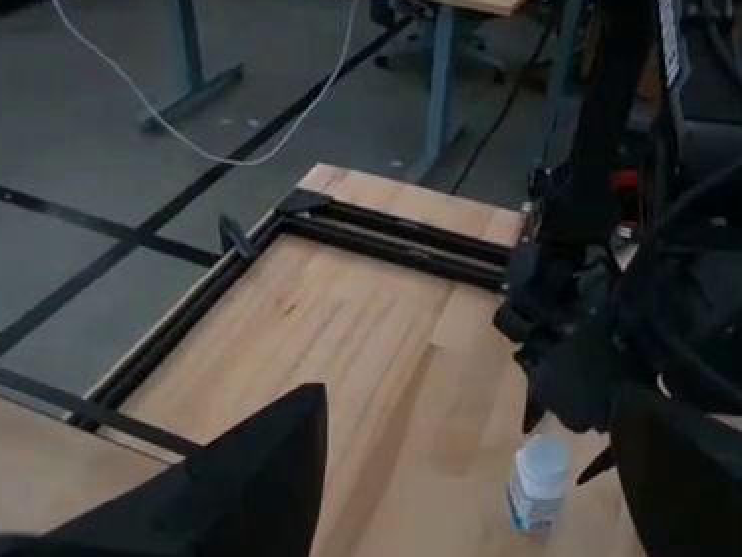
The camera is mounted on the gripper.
Q: Which side of the white bottle at [540, 466] do I nudge, left or right, so it ends up farther from the middle of the image?
A: Left
Q: If you cut the photo in half but wanted to keep the white bottle at [540, 466], which half would you keep, left or right?
A: Right
